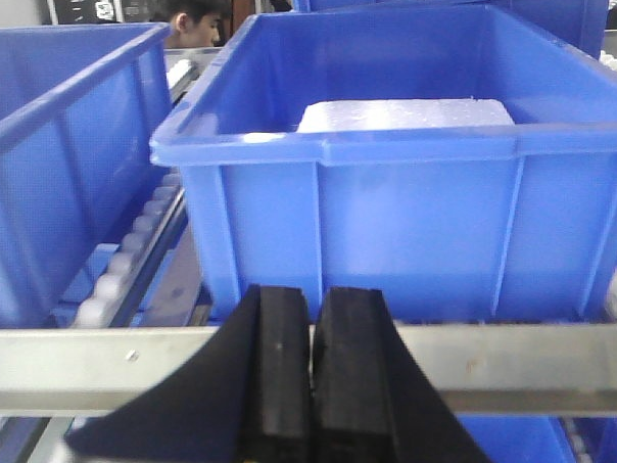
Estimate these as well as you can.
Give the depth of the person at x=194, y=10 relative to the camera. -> Approximately 59.9 inches
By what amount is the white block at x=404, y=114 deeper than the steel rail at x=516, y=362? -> Approximately 7.7 inches
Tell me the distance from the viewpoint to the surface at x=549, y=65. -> Approximately 19.6 inches
